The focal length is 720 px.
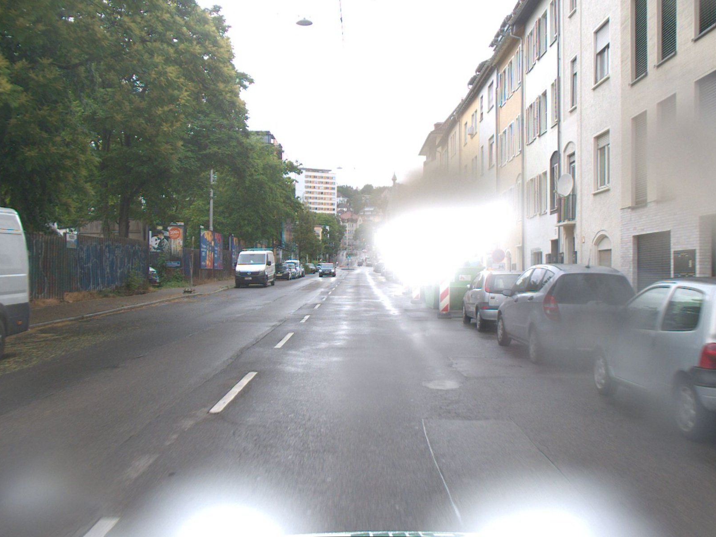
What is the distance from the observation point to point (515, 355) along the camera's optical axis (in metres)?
12.5

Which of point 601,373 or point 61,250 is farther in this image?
point 61,250

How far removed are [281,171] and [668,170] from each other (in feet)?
181

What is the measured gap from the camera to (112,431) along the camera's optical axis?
684cm

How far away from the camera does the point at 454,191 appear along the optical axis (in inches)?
2265

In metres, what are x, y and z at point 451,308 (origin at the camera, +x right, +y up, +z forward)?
(2.78, -1.13, 21.45)

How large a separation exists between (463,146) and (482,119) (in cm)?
742

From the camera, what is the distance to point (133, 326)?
57.4 feet

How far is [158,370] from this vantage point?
10.5 metres

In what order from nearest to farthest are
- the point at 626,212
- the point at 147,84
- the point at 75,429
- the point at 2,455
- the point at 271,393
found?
1. the point at 2,455
2. the point at 75,429
3. the point at 271,393
4. the point at 147,84
5. the point at 626,212

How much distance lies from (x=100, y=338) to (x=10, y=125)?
5790 millimetres

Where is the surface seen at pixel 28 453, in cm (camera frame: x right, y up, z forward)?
(-272, -146, 603)

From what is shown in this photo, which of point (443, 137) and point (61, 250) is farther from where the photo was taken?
point (443, 137)

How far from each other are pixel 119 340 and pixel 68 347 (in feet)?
3.82

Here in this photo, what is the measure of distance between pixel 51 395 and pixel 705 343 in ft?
23.8

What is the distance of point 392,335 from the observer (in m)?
15.5

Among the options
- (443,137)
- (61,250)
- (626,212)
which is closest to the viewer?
(626,212)

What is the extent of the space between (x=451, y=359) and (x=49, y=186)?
13.2 m

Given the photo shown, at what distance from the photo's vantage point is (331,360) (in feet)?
38.6

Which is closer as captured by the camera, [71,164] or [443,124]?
[71,164]

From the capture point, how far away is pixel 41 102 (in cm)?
1895

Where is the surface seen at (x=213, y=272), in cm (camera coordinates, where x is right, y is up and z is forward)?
(-1041, -27, 5215)

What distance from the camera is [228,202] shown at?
6437cm
